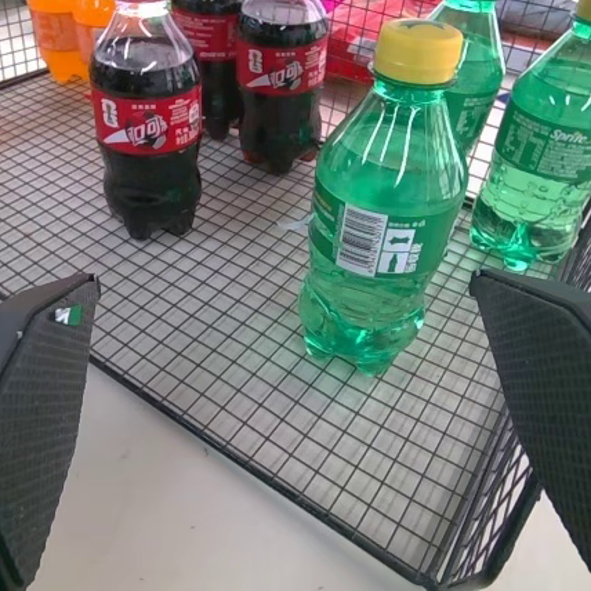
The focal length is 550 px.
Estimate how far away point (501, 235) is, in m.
0.334
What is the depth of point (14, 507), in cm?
6.5
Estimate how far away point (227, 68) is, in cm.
39.9
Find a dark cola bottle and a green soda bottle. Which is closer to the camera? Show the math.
Dark cola bottle: at (149, 100), depth ≈ 28.8 cm
Green soda bottle: at (383, 198), depth ≈ 20.9 cm
Compare the depths: 20.9 < 28.8
Closer: green soda bottle
